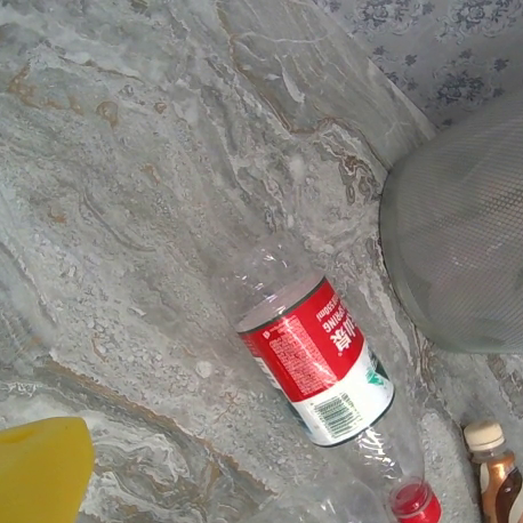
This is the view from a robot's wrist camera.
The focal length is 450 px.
Q: Say someone nudges the brown bottle at (x=507, y=503) straight away from the middle of the picture. Would it slide left or right? Answer in JSON.
A: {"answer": "right"}
Q: If the photo were rotated 90 degrees clockwise, which would be further right: the brown bottle at (x=507, y=503) or the red-label bottle at (x=319, y=365)? Answer in JSON.
A: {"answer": "the red-label bottle"}
Q: A pointer held at the red-label bottle at (x=319, y=365) should indicate the brown bottle at (x=507, y=503). Which way in the image does it aim horizontally, right or left? Answer in JSON.
A: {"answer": "right"}
Q: Trimming the picture strip by strip from its bottom, does the red-label bottle at (x=319, y=365) survive longer than the brown bottle at (x=507, y=503)? Answer in JSON.
A: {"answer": "yes"}
